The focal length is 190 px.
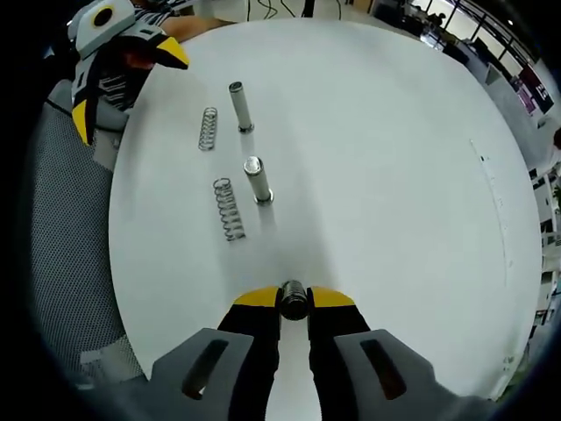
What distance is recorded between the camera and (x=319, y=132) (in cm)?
17.9

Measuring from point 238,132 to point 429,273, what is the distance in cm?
24.5

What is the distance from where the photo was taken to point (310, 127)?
18.0 centimetres

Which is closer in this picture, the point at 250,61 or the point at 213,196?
the point at 213,196

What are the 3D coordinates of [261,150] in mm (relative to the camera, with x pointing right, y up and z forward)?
(-25, 56, 171)

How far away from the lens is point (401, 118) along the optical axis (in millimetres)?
194

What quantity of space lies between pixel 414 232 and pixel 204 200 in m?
0.20

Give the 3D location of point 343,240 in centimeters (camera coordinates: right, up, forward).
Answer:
(4.6, -2.7, 14.9)

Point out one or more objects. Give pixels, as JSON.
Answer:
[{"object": "grey mesh chair", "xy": [71, 220]}]

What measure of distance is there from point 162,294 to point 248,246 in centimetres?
9.9

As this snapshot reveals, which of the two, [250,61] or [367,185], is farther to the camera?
[250,61]

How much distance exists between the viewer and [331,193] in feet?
0.53

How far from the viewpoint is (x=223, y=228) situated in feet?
0.49

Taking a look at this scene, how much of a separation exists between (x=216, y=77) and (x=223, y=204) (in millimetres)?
202

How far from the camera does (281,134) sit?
17.7cm

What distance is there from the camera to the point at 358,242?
0.15m

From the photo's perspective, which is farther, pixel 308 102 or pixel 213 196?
pixel 308 102

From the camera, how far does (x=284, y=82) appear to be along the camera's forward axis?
0.20 meters
